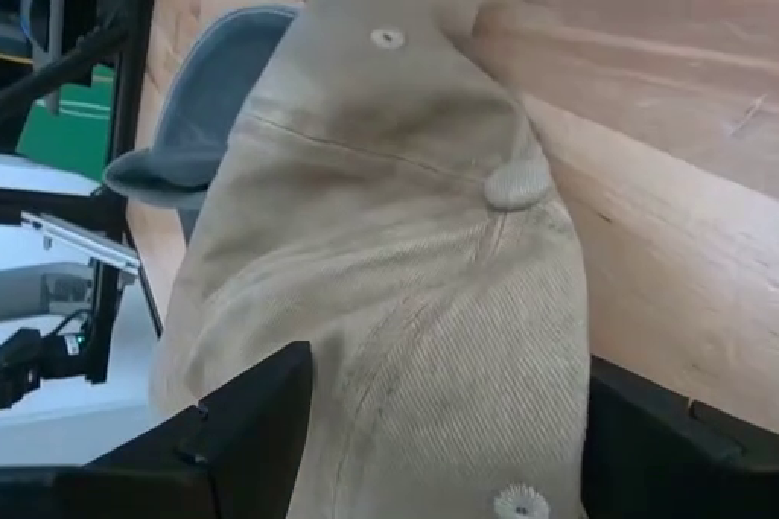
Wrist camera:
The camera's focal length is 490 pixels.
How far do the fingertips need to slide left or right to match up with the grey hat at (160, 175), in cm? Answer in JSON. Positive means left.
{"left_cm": 14.1}
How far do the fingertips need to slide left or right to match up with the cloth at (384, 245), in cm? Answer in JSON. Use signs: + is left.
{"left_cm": 1.1}
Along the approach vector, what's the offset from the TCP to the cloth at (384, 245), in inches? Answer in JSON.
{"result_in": 1.1}
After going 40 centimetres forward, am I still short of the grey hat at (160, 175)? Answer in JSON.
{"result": false}
